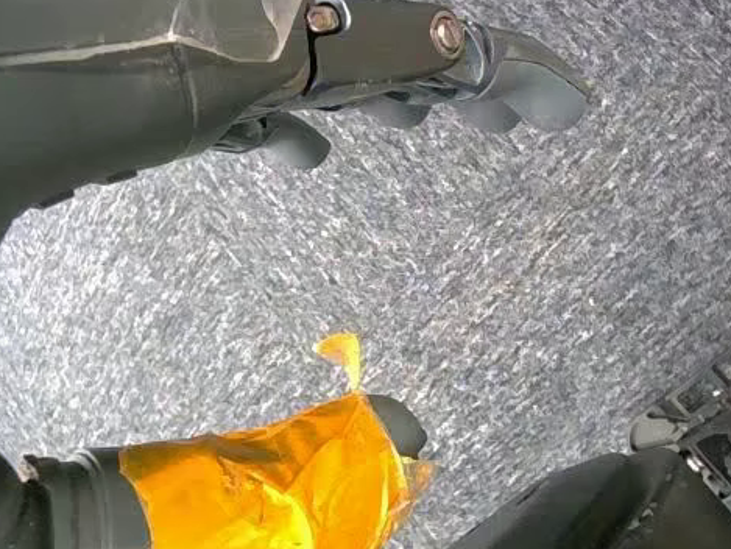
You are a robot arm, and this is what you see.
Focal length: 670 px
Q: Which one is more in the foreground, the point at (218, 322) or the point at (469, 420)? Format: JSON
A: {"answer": "point at (469, 420)"}
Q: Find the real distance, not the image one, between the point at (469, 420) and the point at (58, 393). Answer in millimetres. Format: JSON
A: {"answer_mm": 659}
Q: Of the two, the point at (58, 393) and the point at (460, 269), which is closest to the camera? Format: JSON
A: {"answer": "point at (460, 269)"}
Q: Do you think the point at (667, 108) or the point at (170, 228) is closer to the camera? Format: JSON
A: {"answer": "point at (667, 108)"}
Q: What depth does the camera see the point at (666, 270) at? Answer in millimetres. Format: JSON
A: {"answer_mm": 553}
